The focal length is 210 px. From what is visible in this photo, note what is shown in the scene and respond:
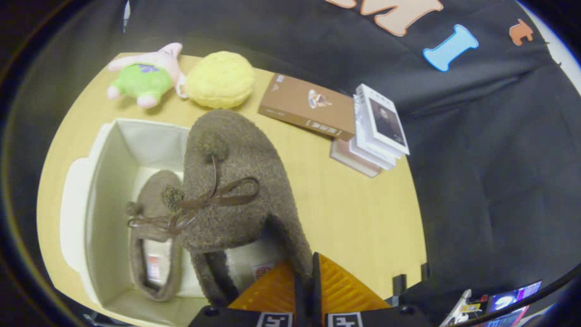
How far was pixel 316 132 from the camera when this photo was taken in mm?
580

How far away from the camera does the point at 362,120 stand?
0.575 metres

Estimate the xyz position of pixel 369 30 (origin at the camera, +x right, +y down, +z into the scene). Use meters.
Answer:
(0.261, -0.562, 0.555)

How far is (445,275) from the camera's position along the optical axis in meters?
0.744

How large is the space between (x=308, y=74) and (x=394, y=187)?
61.4cm

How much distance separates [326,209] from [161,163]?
0.367 metres

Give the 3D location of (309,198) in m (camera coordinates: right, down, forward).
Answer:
(0.043, 0.091, 0.458)

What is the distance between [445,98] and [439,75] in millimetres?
182

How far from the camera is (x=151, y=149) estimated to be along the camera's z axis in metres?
0.264

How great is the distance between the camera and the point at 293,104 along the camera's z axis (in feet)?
1.694

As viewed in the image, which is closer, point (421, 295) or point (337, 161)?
point (337, 161)

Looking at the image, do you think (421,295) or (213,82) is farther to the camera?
(421,295)

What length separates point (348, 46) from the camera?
0.641 metres

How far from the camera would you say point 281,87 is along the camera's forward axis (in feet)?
1.795

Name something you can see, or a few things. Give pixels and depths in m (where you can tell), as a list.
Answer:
- open box (113, 152)
- round yellow plush (220, 79): 0.395 m
- wooden table (358, 215): 0.497 m
- brown book (308, 106): 0.530 m

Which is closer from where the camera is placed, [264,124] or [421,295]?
[264,124]

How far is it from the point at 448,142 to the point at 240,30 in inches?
46.52

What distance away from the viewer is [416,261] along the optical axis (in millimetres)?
505
